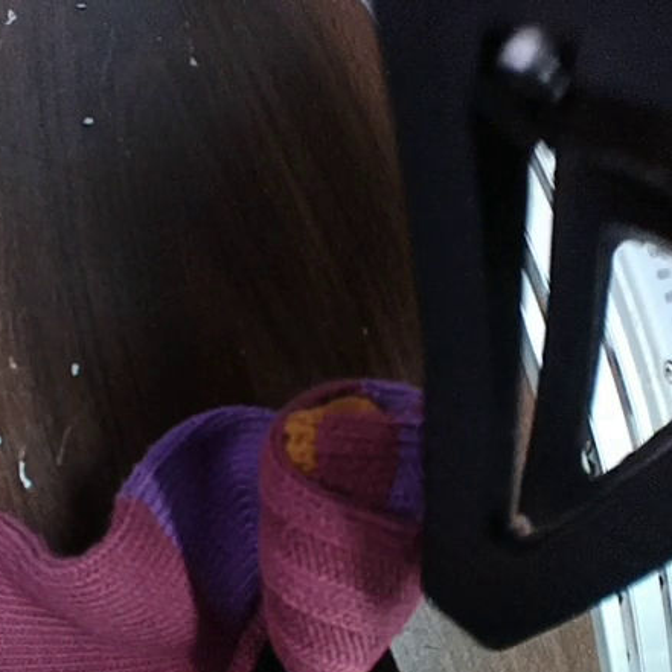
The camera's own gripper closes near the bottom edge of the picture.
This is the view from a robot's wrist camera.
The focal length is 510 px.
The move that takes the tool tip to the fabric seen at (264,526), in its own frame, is 0.9 cm to the left, 3.9 cm up and 0.8 cm back.
